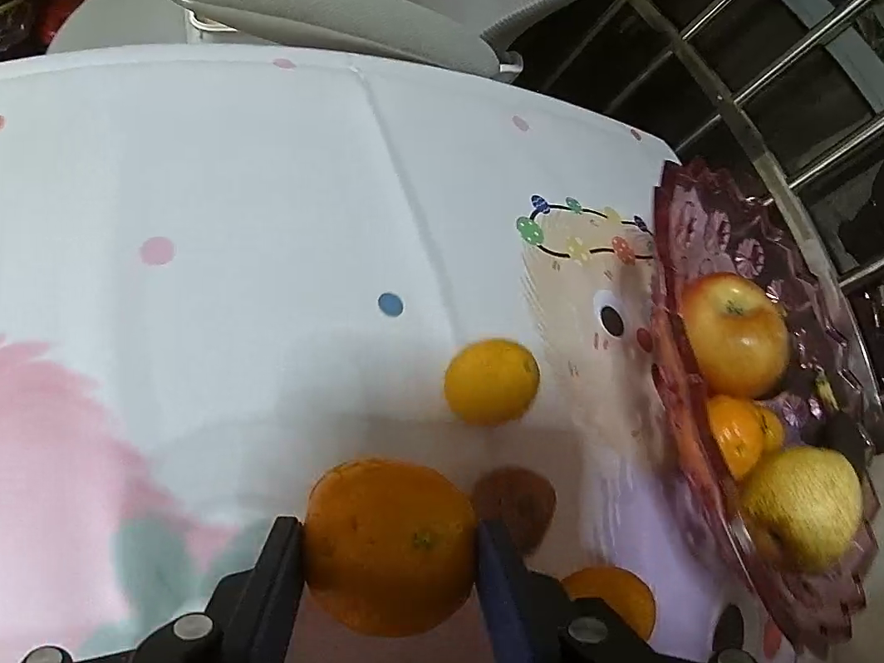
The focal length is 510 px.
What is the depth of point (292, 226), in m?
0.190
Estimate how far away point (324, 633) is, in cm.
14.9
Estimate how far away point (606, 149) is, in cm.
31.7
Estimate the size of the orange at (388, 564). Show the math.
Physical size ≈ 4.1 cm
Endpoints: (386, 635), (392, 460)
Size in pixels = √((392 - 386)² + (635 - 460)²) = 175 px
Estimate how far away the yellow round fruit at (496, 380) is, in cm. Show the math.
Physical size ≈ 3.3 cm
Endpoints: (445, 393), (538, 370)
Size in pixels = √((538 - 445)² + (393 - 370)²) = 96 px
Distance = focal length × physical size / size in pixels = 510 × 3.3 / 96 = 17.5 cm
